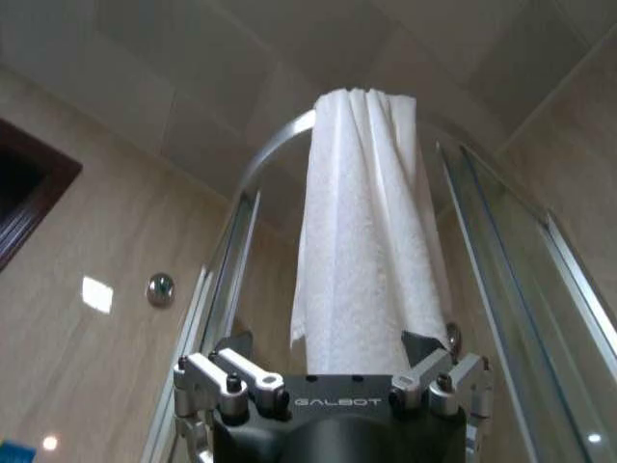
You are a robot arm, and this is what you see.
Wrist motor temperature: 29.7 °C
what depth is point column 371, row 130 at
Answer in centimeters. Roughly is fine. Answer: 63 centimetres
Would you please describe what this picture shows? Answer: A black and silver robot gripper points up at a white towel draped over the curved metal rail of a glass shower enclosure, with beige walls and a tiled ceiling around it.
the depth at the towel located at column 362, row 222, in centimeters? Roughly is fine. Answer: 45 centimetres
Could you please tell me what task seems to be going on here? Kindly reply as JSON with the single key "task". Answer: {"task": "handling a towel draped over the rail of a shower enclosure"}
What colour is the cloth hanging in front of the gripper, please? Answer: White
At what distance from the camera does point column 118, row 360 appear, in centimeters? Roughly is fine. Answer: 95 centimetres
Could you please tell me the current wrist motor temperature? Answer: 29.7 °C
